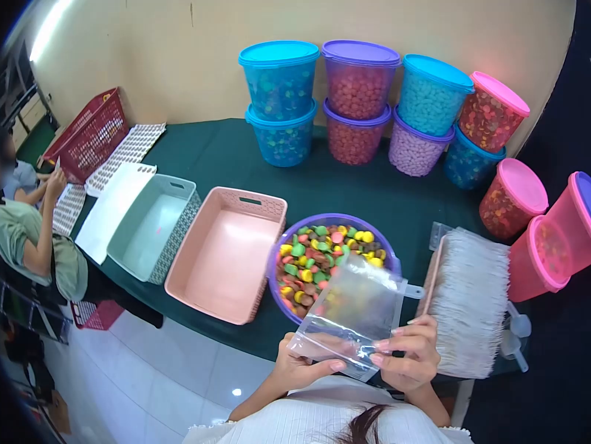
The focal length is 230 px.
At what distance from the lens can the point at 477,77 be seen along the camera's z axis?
0.369m

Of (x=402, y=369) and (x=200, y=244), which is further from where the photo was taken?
(x=200, y=244)

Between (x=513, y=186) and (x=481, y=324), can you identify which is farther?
(x=513, y=186)

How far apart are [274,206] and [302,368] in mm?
431

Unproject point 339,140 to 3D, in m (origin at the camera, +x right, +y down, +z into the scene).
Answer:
(0.130, -0.245, 0.643)

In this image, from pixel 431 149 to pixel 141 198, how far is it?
918 mm

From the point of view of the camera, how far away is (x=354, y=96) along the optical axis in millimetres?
500

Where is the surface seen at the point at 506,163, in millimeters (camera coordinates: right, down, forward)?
(598, -162, 419)

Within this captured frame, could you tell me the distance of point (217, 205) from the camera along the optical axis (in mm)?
639

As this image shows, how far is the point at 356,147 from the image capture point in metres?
0.643

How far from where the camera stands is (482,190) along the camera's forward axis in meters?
0.569

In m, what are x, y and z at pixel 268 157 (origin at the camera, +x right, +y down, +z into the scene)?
(-0.087, -0.204, 0.702)

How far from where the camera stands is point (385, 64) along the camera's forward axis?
434 millimetres

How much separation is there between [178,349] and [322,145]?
1.402m

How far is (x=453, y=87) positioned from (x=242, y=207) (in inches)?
25.64

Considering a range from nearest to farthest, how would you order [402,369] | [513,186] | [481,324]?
[402,369] → [481,324] → [513,186]

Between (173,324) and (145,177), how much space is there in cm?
86.8

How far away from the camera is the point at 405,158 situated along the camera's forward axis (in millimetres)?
627

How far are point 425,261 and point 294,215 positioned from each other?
0.366 metres

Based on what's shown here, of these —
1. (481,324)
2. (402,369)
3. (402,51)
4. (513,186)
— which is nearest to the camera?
(402,369)

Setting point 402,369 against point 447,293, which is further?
point 447,293

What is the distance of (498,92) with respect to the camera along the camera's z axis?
33.0 centimetres

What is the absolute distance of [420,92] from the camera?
437 millimetres
